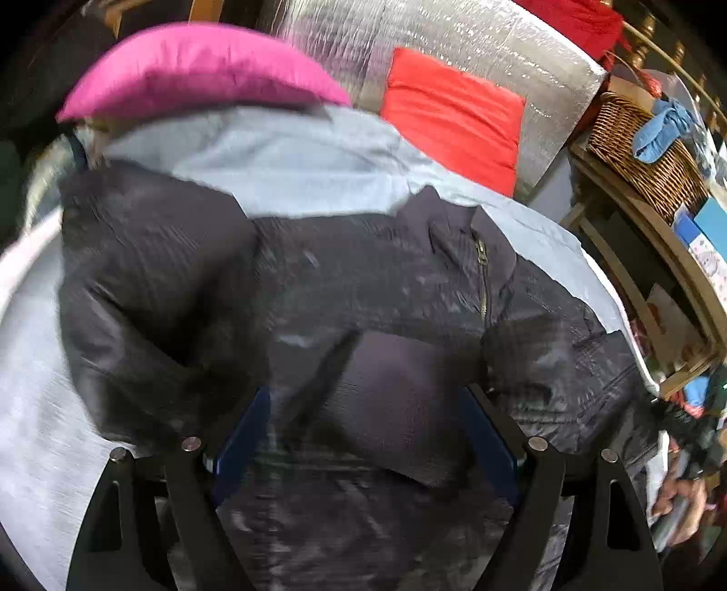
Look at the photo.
The pale blue sheet at pixel x=282, y=159 is at a depth of 32 cm.
The Euclidean distance from the surface at x=217, y=300 to the dark grey padded jacket at pixel x=363, y=282 measures 11 cm.
Depth-wise, the red cushion at pixel x=454, y=118 exceeds the dark grey padded jacket at pixel x=363, y=282 by 31 cm.
The range from the camera to the surface at x=217, y=300 is 16 cm.
When the surface at x=566, y=415 and the surface at x=301, y=257 are compared by distance to the camera, the closer is the surface at x=566, y=415.
